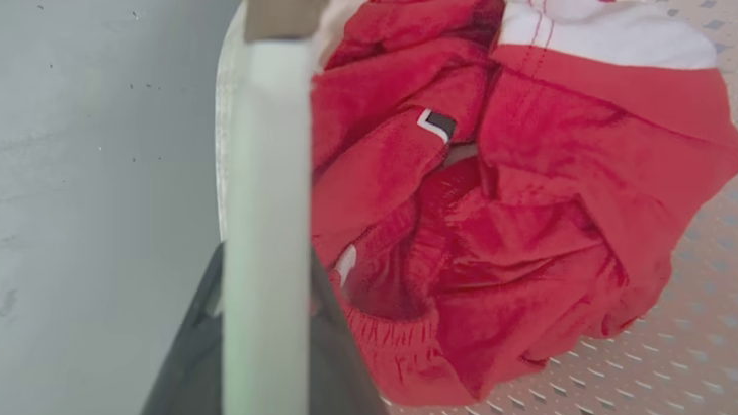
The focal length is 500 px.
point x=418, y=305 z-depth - 25.5 cm
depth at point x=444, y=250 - 25.4 cm
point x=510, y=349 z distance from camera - 25.3 cm
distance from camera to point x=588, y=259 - 26.1 cm
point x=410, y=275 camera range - 25.6 cm
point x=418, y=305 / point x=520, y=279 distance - 5.1 cm
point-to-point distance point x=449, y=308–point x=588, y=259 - 7.0 cm
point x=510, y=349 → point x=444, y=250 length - 5.7 cm
